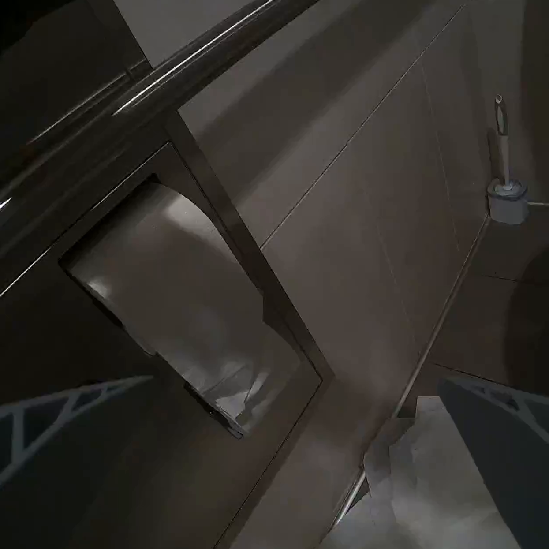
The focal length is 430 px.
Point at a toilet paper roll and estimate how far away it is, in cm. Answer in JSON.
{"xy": [163, 269], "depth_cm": 38.3}
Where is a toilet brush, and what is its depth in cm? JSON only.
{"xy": [508, 199], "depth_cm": 120.7}
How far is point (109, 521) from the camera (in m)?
0.433
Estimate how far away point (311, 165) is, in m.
0.606
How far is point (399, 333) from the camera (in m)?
0.929
